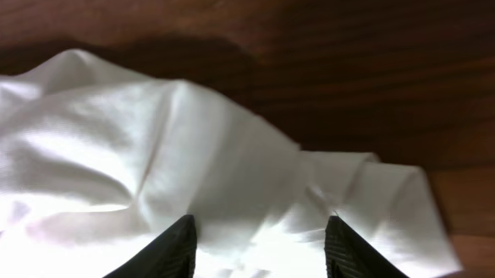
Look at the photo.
Does the extended centerline of the gripper come within 1 inch of the white garment at x=129, y=150? -> no
How far in the gripper's pointing direction does the white garment at x=129, y=150 lie beyond the fingertips in inches? Number only. -> 0.9
